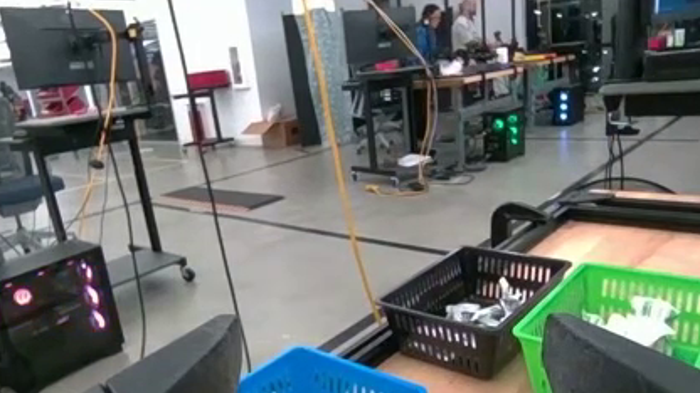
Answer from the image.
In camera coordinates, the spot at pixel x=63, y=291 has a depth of 1.95 m.
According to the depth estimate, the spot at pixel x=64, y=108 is 2.79 m from the camera.
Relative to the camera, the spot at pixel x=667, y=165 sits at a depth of 3.37 m.
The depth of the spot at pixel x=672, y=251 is 0.60 m.
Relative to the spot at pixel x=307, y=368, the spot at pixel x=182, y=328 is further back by 1.80 m.
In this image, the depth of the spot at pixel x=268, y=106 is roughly 5.30 m.
